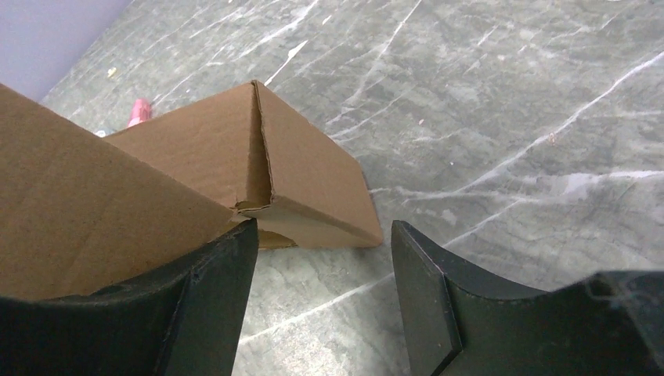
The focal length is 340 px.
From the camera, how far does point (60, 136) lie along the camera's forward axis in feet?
0.26

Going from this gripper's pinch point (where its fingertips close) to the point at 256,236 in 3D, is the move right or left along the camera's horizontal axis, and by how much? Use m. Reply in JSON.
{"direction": "left", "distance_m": 0.029}

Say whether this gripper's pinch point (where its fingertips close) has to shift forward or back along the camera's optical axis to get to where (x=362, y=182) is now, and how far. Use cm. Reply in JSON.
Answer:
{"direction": "forward", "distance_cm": 4.0}

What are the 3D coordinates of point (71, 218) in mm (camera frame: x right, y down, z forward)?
(-64, 8, 80)

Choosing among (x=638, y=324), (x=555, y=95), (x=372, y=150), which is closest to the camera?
(x=638, y=324)

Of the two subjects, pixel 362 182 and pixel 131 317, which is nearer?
pixel 131 317

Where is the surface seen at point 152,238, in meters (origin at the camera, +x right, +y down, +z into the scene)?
(-0.054, 0.015, 0.098)

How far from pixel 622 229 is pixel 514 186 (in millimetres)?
44

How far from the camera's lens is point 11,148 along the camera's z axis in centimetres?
7.1

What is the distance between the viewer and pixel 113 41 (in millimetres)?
555

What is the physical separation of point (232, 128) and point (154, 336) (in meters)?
0.08

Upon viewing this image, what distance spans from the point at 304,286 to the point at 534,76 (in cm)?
16.9

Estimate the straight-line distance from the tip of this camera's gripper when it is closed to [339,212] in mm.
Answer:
10

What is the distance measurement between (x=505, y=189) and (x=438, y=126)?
0.05 metres

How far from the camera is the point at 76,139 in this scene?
80 millimetres

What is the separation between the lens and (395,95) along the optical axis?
0.22 m

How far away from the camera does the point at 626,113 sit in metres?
0.15

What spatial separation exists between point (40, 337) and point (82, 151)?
51mm

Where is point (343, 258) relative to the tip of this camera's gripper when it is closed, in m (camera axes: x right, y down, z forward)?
(0.009, 0.021, 0.037)

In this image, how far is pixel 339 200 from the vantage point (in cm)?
15.5

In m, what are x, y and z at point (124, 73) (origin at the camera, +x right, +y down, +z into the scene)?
(-0.296, -0.157, 0.467)

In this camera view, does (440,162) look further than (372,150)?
No

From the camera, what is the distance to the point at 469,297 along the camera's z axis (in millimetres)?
63

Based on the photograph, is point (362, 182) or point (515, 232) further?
point (362, 182)

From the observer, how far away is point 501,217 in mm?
157

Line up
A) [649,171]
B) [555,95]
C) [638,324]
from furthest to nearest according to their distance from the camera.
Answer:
[555,95] > [649,171] > [638,324]

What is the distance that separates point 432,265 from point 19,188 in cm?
9.7
